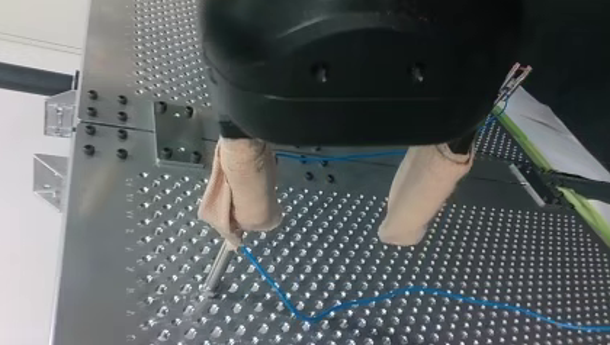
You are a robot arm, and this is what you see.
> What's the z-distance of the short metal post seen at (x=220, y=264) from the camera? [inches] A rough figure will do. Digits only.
14
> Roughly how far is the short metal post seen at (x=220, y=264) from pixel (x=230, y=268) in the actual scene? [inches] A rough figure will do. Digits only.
2
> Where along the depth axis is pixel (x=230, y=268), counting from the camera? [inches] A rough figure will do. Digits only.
16
